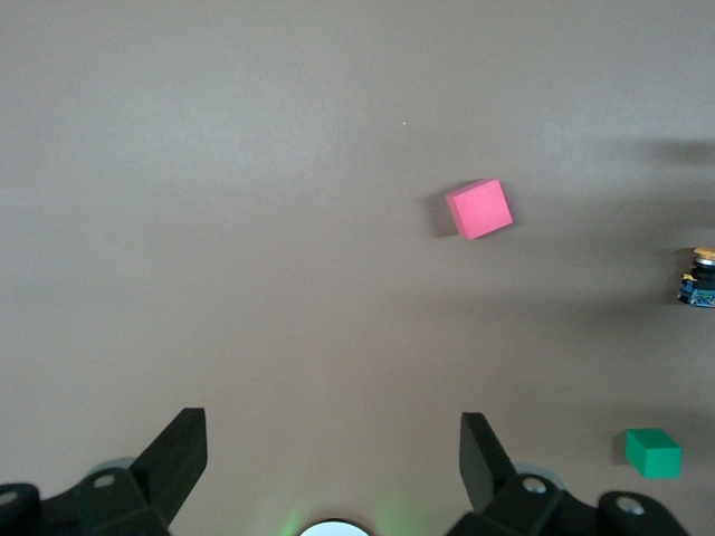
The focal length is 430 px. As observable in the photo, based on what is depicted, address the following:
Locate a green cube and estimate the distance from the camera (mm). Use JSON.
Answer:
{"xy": [652, 453], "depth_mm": 620}

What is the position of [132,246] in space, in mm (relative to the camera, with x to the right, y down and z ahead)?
(-332, -39, 625)

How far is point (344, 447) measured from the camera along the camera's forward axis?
0.69m

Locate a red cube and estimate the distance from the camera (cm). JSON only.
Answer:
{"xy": [482, 210], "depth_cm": 54.3}

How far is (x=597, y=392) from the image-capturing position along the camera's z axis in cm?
65.4

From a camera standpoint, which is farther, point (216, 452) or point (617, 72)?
point (216, 452)

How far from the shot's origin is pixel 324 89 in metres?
0.57

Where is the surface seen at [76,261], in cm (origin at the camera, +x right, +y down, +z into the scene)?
(-41.9, -1.6, 63.2)

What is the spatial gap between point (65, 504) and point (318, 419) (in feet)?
1.97

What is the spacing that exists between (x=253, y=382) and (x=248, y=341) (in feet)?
0.22

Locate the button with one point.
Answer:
[699, 279]

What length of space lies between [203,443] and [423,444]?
23.12 inches

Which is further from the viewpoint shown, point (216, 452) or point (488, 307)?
point (216, 452)

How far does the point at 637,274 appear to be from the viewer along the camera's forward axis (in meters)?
0.61

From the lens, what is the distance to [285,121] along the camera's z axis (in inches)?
22.92

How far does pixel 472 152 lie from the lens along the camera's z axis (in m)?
0.58

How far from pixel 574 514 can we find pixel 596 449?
692 mm

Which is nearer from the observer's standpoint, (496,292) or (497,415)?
(496,292)

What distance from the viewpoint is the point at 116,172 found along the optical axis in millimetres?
603

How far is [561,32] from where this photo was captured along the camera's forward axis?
1.804 ft
